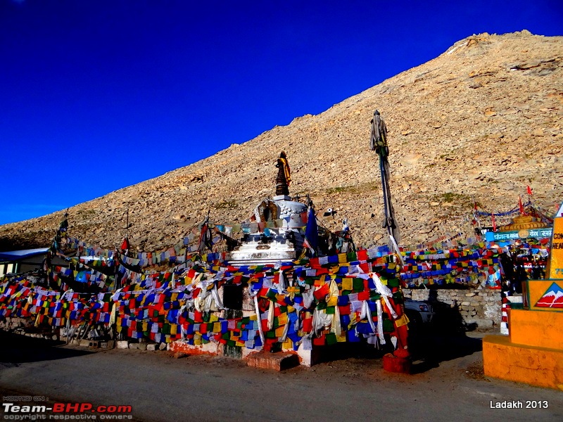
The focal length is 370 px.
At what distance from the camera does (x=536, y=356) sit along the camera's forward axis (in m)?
4.78

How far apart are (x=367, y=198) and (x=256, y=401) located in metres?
28.5

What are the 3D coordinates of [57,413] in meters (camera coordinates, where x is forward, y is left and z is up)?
(4.54, 2.77, -2.50)

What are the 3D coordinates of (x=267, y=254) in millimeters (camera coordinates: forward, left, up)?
(9312, 365, -1095)

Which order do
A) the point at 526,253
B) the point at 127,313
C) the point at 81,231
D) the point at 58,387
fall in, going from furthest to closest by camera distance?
the point at 81,231
the point at 526,253
the point at 127,313
the point at 58,387

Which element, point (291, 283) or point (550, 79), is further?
point (550, 79)

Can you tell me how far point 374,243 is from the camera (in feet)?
71.9

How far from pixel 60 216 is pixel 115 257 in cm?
3707

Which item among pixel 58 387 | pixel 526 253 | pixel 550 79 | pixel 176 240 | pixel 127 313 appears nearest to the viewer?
pixel 58 387

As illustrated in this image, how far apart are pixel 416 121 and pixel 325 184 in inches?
804

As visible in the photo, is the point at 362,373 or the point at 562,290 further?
the point at 362,373

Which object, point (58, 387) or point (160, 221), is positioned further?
point (160, 221)

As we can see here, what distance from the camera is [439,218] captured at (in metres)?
25.0

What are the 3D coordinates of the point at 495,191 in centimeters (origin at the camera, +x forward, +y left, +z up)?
(2942, -1708, 155)

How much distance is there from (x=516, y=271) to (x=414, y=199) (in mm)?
19756

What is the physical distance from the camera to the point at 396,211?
27.6 meters

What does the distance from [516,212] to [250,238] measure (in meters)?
19.4

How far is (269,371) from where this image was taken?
20.2 feet

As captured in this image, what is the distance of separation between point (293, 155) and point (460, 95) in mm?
27042

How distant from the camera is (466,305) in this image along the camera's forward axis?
1098 centimetres

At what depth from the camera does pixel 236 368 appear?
254 inches

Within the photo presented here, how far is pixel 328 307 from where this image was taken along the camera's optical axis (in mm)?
6477

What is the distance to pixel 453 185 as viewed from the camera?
3241 cm
